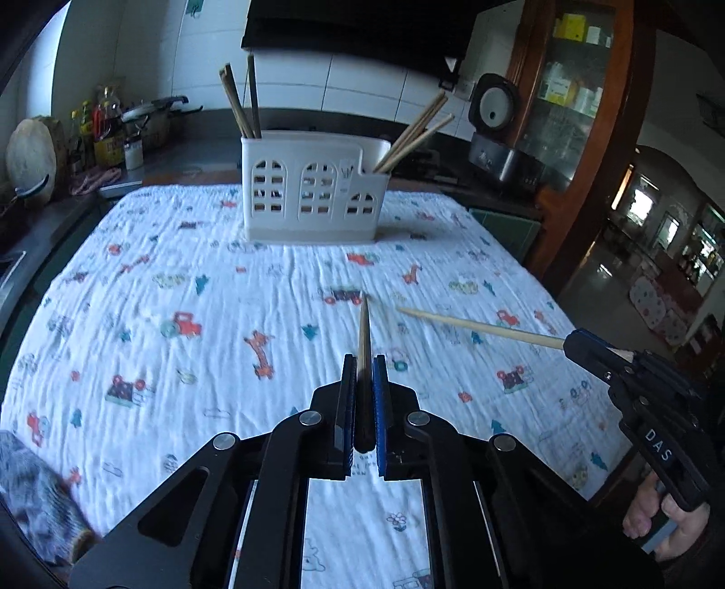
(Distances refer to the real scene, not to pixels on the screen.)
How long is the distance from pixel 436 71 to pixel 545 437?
1284 mm

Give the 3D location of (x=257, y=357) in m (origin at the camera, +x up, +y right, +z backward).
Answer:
(-0.056, -0.095, -0.228)

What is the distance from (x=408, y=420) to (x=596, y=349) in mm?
136

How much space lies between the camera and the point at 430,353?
270 millimetres

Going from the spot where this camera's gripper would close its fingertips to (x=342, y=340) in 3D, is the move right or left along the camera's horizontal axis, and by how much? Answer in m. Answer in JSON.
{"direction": "left", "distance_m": 0.021}

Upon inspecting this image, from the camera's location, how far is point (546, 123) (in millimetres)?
899

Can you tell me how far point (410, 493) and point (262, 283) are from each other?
25.4 centimetres

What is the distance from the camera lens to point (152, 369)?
188mm

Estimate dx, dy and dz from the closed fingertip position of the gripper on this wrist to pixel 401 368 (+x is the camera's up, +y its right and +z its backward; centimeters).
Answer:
(-3.4, 3.3, -11.9)

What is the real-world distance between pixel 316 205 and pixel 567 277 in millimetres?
1267

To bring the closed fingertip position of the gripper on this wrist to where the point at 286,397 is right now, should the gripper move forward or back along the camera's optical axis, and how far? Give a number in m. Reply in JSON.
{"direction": "forward", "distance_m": 0.076}

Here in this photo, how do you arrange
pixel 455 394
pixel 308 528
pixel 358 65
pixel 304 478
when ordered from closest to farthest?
pixel 304 478 → pixel 308 528 → pixel 455 394 → pixel 358 65

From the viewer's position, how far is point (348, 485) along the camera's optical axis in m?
0.16

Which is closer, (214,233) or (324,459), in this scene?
(324,459)

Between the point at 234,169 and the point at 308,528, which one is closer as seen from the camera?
the point at 308,528

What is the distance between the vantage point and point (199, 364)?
0.21 m

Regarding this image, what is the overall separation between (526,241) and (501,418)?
97.9 cm

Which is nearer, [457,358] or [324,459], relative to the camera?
[324,459]

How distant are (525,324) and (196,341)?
1.278 ft

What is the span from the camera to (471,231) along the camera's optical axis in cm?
53.1

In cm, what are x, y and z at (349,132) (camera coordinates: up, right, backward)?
(68.2, -6.8, -104.6)

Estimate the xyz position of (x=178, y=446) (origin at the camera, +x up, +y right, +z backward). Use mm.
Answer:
(-114, -139, -149)

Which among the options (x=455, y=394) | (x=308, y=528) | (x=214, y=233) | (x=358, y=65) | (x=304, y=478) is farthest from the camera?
(x=358, y=65)

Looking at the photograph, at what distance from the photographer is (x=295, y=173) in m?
0.31

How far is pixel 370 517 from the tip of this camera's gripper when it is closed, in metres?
0.12

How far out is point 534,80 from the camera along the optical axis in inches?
33.28

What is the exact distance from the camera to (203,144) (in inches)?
30.79
